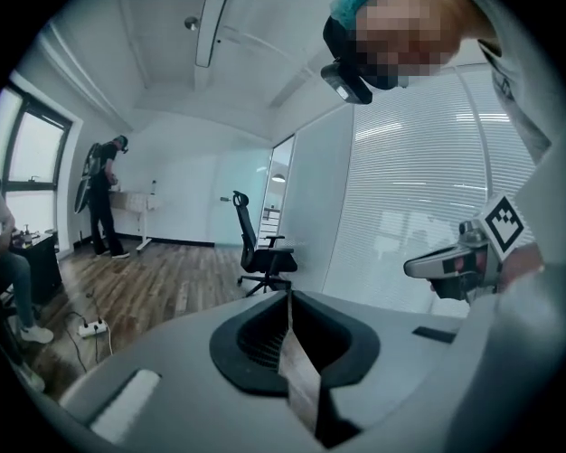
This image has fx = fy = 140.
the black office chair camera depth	168cm
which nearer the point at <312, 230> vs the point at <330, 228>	The point at <330, 228>
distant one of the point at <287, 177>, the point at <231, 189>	The point at <231, 189>
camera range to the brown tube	Not in frame
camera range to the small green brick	Not found
